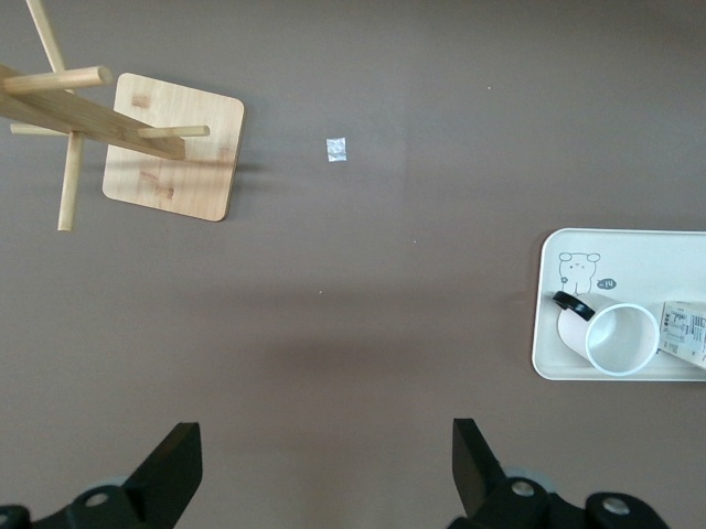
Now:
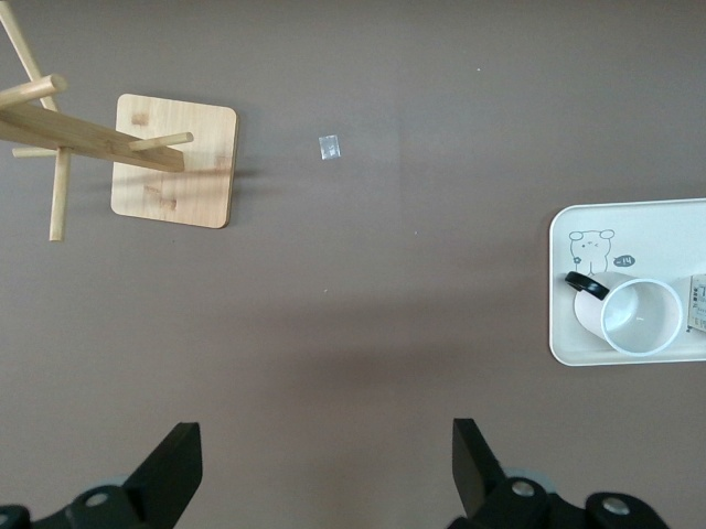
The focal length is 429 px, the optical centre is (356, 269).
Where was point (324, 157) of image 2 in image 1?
[330, 158]
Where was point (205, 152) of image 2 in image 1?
[208, 142]
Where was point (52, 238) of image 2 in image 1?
[61, 228]
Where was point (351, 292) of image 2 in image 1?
[346, 295]
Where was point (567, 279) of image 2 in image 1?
[555, 298]
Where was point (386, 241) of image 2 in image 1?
[385, 248]
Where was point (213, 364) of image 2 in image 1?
[199, 358]
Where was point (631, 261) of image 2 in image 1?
[613, 285]
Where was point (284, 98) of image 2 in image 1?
[294, 95]
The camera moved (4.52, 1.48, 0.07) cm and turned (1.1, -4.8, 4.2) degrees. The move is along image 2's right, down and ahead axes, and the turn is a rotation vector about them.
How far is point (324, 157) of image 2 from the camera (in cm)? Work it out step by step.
In image 1: (330, 158)
Lens distortion: small
Corrected for the turn = (330, 158) rotated by (-1.1, 4.8, -4.2) degrees = (358, 168)
Disparity in x = 358 - 324 = 34 px
Pixels from centre = 358 - 356 = 2 px
Depth = (focal length × move right - pixels from centre × move ahead) / disparity = (429 × 4.52 - 2 × 0.07) / 34 = (1939.08 - 0.14) / 34 = 1938.94 / 34 = 57.0 cm
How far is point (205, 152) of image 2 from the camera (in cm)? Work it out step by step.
In image 1: (208, 142)
Lens distortion: small
Corrected for the turn = (208, 142) rotated by (-1.1, 4.8, -4.2) degrees = (240, 164)
Disparity in x = 240 - 205 = 35 px
Pixels from centre = 240 - 356 = -116 px
Depth = (focal length × move right - pixels from centre × move ahead) / disparity = (429 × 4.52 - (-116) × 0.07) / 35 = (1939.08 - (-8.12)) / 35 = 1947.2 / 35 = 55.6 cm
